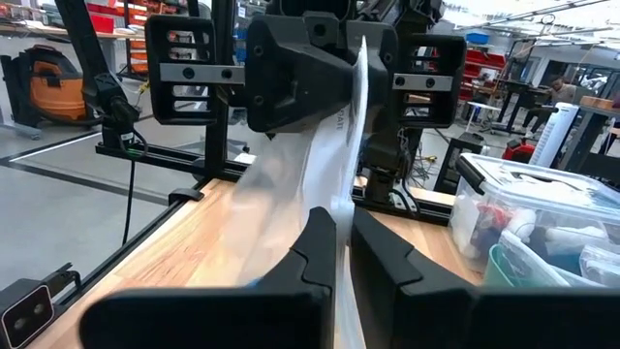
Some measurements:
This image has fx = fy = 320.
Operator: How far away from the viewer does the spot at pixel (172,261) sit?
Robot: Roughly 43.8 centimetres.
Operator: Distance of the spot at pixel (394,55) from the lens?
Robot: Roughly 17.1 centimetres from the viewpoint.
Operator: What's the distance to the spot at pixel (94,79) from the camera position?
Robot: It's roughly 66.4 centimetres from the lens.
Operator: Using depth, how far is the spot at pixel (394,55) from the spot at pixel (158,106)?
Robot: I get 13.4 centimetres.
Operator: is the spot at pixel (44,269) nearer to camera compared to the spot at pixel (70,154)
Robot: yes
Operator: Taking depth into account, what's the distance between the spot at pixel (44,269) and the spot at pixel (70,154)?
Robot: Around 137.1 centimetres.
